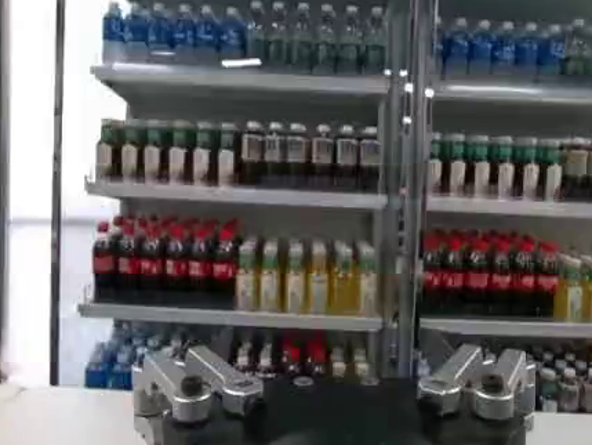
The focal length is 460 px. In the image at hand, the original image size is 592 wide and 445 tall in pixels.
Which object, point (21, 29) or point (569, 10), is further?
point (21, 29)

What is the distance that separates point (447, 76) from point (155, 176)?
0.950 m

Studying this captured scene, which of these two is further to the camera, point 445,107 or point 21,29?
point 21,29

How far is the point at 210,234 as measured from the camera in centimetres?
137.2

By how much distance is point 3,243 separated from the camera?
76.76 inches

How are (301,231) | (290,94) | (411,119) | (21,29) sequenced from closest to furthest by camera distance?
(411,119), (290,94), (301,231), (21,29)

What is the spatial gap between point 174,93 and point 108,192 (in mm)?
397

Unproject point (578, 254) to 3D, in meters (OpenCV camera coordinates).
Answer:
(0.911, 0.104, 1.446)

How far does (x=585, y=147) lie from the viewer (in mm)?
1377

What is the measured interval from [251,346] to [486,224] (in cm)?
92.9

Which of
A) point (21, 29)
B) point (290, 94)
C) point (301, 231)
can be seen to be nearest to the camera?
point (290, 94)

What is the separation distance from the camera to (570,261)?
4.466ft

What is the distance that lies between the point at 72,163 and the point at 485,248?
4.917ft

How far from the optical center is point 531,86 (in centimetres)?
140.3

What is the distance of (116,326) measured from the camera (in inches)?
63.95

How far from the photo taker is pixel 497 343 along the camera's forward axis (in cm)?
155.2

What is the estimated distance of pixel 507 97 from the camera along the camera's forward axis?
1376 millimetres

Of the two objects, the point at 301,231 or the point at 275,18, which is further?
the point at 301,231

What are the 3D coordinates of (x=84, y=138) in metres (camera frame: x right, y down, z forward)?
(-0.786, -0.311, 1.699)

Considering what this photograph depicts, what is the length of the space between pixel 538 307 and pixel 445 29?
2.952ft

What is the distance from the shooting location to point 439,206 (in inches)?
52.46

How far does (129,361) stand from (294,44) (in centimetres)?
105.9

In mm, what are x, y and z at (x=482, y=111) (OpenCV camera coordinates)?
(617, -368, 1498)
